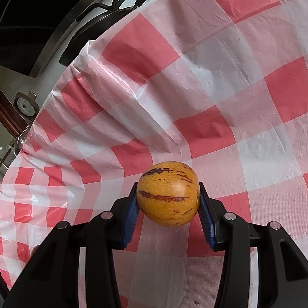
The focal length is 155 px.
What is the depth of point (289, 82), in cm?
10.4
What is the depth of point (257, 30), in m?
0.082
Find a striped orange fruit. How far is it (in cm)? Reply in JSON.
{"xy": [167, 193], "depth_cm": 8.7}
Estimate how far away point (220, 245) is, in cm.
6.3
